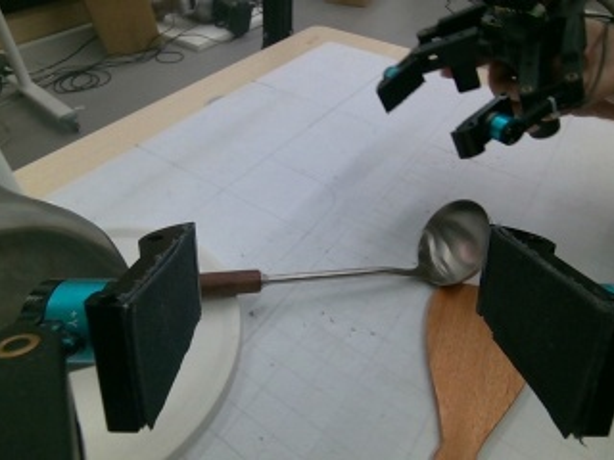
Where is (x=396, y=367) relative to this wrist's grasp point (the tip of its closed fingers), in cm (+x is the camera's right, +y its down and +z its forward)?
(5.3, 8.6, 16.9)

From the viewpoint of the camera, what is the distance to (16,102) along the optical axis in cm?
175.2

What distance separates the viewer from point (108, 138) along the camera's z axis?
1.602 ft

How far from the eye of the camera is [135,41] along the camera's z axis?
7.005 ft

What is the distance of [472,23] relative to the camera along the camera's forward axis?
1.018ft

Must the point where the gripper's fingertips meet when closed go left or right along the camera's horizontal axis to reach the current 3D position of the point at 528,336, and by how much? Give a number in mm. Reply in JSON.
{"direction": "right", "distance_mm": 38}

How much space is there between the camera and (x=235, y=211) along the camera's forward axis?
38.6 centimetres

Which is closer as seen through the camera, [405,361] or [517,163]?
[405,361]

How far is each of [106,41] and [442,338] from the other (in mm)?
2327

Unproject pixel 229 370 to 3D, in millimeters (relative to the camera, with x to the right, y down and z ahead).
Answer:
(-50, 90, 265)

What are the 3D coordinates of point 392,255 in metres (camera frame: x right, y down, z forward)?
(0.072, 0.022, 0.354)

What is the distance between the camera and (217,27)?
7.729 feet

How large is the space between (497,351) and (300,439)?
146 mm

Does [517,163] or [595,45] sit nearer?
[595,45]

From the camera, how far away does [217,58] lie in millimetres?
2163

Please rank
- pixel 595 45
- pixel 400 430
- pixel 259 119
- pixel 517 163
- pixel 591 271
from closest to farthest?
pixel 400 430, pixel 595 45, pixel 591 271, pixel 517 163, pixel 259 119

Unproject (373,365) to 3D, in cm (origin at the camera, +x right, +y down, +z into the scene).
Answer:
(4.5, 9.2, 28.3)

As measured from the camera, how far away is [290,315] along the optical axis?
30.8cm

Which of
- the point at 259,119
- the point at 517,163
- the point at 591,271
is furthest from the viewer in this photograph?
the point at 259,119

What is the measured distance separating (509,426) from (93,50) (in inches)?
99.02

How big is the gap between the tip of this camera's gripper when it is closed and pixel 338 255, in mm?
240

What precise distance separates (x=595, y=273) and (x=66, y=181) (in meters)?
0.500

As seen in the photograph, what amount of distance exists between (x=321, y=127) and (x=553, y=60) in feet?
0.898

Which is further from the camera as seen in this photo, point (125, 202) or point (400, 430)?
point (125, 202)

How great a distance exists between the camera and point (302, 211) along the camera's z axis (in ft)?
1.277

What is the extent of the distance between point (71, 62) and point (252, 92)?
1977 millimetres

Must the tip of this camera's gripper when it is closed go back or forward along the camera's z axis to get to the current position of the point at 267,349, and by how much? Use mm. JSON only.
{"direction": "forward", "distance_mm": 174}
